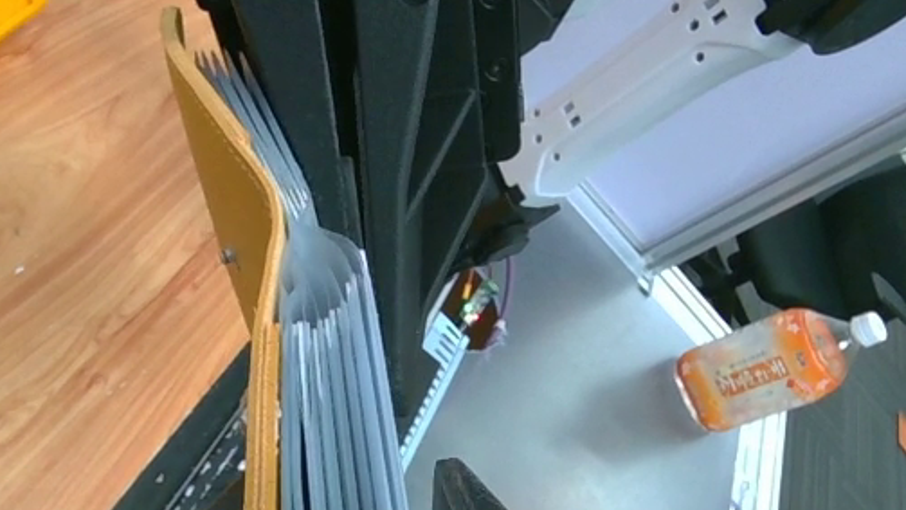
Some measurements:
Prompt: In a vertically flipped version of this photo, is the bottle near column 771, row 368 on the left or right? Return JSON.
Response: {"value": "right"}

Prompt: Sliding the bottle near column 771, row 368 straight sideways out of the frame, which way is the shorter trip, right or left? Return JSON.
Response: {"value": "right"}

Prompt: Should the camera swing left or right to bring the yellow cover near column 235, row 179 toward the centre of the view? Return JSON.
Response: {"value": "left"}

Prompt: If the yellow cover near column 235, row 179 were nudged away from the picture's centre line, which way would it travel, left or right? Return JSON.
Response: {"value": "left"}

